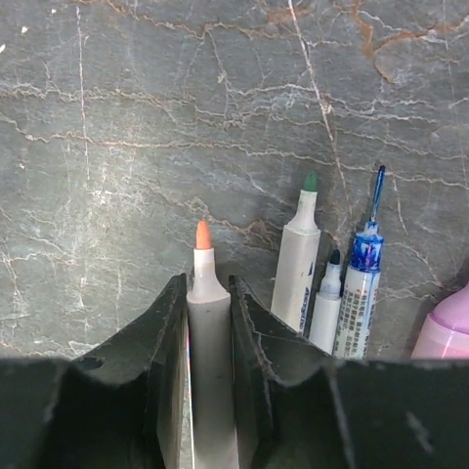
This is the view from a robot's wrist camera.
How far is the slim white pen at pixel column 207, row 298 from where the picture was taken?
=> 11.7 cm
